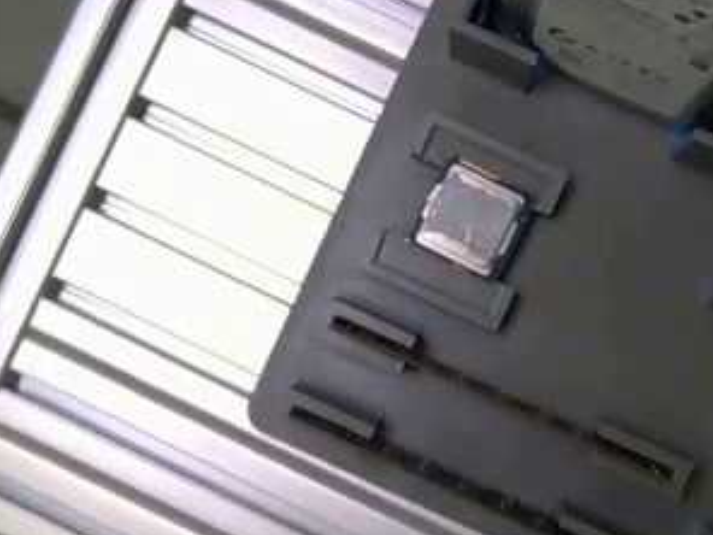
the ram at pixel (475, 480) depth (from camera)	36 centimetres
distance camera to the ribbed metal table at pixel (155, 218)	38 centimetres
the grey fixture tray at pixel (639, 292) depth value	35 centimetres
foreground pick, point (608, 461) vs point (140, 116)	point (608, 461)
point (352, 150) observed depth	37 centimetres
point (20, 485) camera range	38 centimetres
